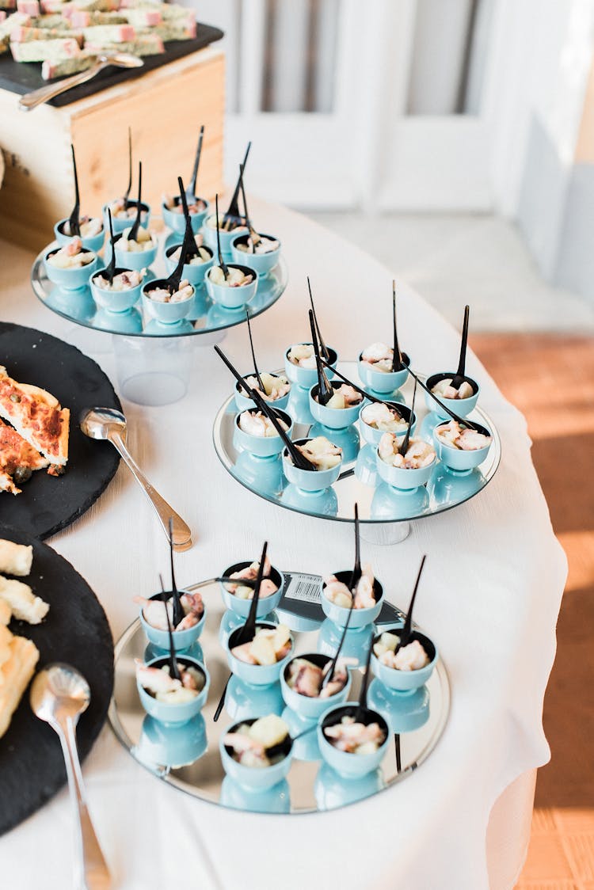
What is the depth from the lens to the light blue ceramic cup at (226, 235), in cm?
132.4
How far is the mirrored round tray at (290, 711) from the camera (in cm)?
79.1
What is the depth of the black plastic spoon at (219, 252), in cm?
122.7
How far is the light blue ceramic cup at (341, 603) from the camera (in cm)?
86.1
